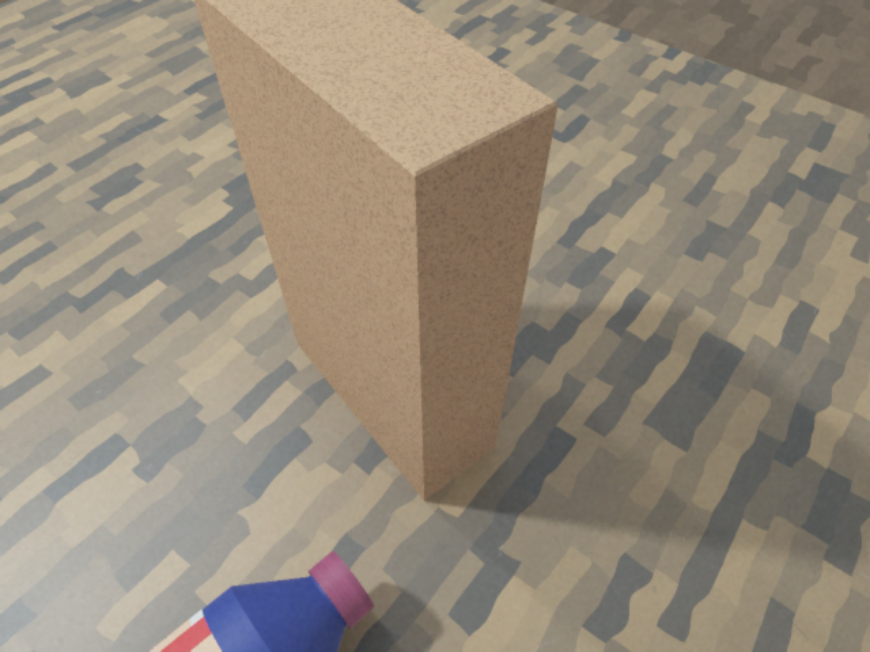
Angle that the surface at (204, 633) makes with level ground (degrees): 28
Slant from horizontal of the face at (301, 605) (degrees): 34
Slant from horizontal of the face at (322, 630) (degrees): 51
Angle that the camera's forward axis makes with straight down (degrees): 37
